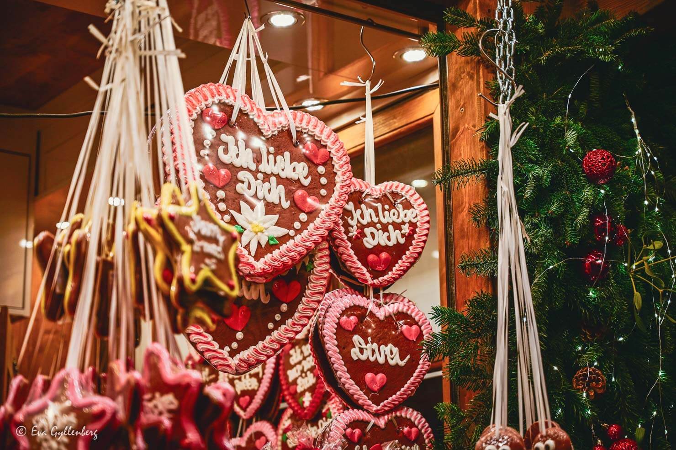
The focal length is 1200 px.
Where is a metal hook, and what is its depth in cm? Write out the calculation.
Pixel: (493, 61)
Edges: (483, 32), (514, 91)
Size in the image = sqrt((514 - 483)**2 + (91 - 32)**2) = 67 px
Real size ~ 10.0 cm
Distance = focal length * real size / size in the image = 1200 * 10.0 / 67 = 179.1 cm
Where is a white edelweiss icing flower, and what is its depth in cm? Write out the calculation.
Pixel: (257, 225)
Edges: (239, 208), (277, 237)
Size in the image = sqrt((277 - 239)**2 + (237 - 208)**2) = 48 px
Real size ~ 6.8 cm
Distance = focal length * real size / size in the image = 1200 * 6.8 / 48 = 170.0 cm
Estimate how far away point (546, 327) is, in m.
1.80
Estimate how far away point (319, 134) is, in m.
1.81
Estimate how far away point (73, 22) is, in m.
2.44
